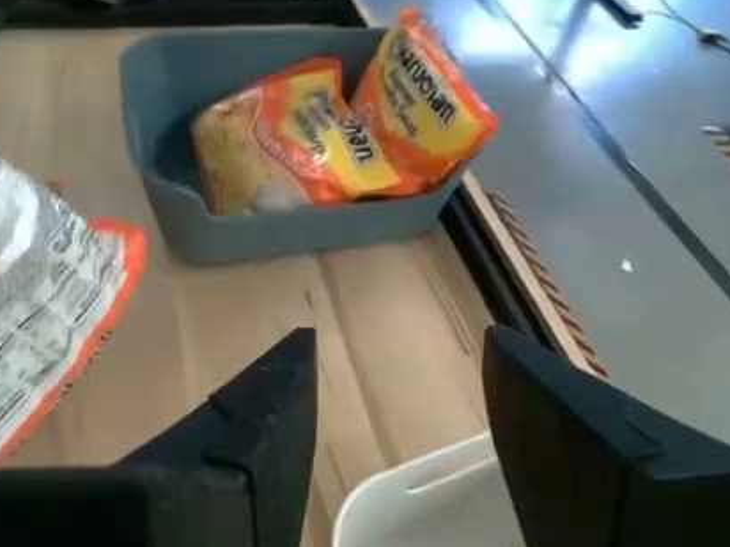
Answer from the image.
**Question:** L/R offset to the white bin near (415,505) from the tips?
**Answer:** 1.2 cm right

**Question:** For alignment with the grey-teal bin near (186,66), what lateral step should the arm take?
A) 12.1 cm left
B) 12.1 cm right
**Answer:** A

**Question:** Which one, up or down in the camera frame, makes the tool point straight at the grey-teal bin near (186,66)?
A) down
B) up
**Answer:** B

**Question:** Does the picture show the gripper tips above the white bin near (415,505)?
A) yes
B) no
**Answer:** A

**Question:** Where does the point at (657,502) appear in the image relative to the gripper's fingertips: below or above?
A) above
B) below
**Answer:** B

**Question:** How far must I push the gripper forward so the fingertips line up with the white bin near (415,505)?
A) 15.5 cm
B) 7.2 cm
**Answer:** B

